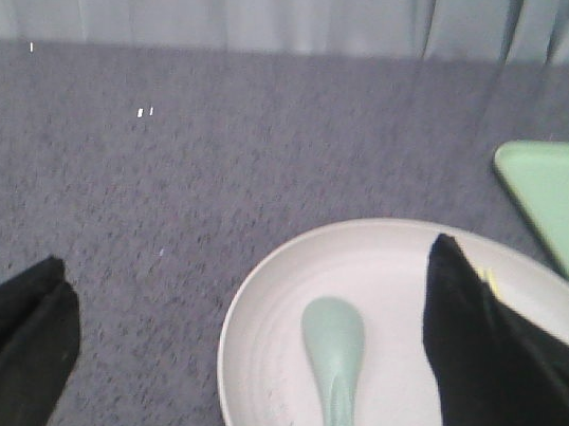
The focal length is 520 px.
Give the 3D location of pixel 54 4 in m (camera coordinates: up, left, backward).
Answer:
(0.255, 0.282, -0.618)

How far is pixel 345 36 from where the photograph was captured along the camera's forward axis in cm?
65.9

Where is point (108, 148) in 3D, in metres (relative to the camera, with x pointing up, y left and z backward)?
(0.058, 0.160, -0.463)

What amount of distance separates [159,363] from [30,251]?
5.24 inches

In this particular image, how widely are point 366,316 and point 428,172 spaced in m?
0.181

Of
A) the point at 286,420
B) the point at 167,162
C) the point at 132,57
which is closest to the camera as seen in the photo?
the point at 286,420

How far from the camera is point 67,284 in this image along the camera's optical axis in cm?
9.3

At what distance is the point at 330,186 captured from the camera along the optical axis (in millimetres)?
443

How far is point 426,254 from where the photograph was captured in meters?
0.366

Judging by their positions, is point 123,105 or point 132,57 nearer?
point 123,105

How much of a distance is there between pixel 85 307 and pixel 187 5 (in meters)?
0.434

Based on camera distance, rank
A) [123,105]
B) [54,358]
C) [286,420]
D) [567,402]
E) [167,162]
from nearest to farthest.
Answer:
[567,402], [54,358], [286,420], [167,162], [123,105]

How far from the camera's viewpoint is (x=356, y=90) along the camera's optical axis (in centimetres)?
59.0

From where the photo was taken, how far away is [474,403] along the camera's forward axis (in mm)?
89

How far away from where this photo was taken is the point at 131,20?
0.634 meters

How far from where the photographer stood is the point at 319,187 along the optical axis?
440mm

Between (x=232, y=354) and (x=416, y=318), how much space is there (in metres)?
0.124

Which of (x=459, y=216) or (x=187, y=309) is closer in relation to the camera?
(x=187, y=309)

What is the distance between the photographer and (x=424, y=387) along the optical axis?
12.01 inches

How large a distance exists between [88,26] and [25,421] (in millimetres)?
650

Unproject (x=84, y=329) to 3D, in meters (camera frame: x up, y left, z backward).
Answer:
(-0.070, 0.121, -0.315)

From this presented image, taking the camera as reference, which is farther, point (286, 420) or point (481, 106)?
point (481, 106)

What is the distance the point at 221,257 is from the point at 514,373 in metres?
0.301
